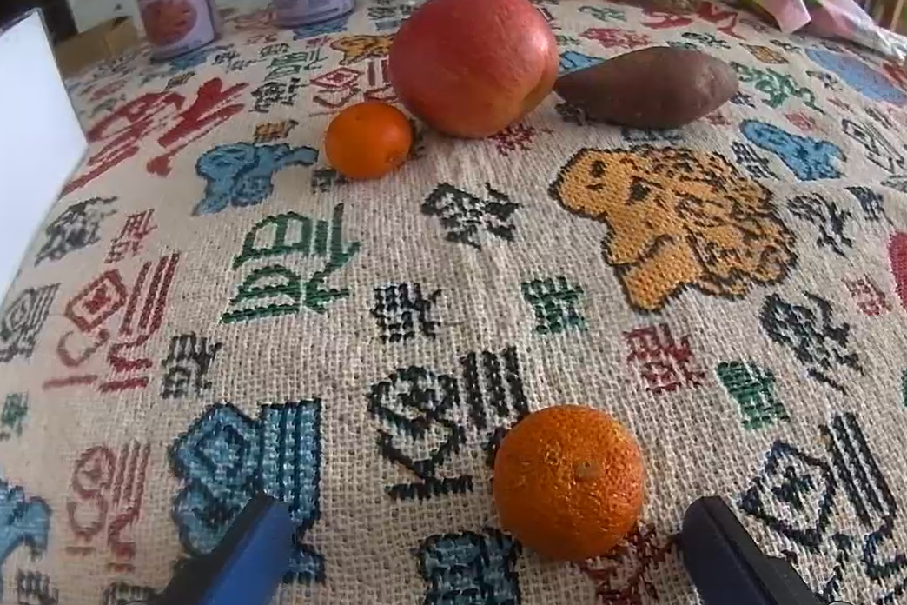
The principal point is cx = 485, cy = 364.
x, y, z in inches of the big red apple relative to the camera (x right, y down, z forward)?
(-0.1, -4.2, 6.9)

